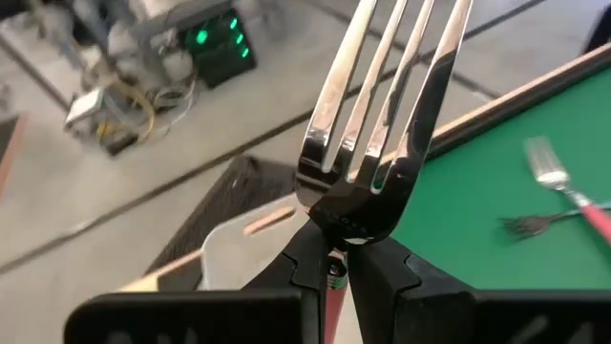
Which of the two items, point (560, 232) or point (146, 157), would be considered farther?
point (146, 157)

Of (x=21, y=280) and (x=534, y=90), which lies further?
(x=21, y=280)

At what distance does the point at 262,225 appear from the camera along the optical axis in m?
0.333

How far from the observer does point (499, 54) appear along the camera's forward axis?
1.878 m

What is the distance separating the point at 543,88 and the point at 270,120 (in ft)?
5.569

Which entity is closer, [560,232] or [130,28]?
[560,232]

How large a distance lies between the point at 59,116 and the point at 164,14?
1.544 metres

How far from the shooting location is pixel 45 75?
9.957ft

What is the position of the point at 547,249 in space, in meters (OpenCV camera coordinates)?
(0.238, 0.074, 0.304)

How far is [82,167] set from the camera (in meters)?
2.223

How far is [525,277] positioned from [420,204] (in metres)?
0.126

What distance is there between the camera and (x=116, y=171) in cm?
208.7

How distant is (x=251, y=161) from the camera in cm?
88.5

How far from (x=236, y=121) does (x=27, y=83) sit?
293.6cm

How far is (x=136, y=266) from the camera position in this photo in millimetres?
1552

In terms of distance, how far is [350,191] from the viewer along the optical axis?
8.2 centimetres

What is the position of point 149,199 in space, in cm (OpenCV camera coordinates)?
(-95.5, 14.4, 184.7)
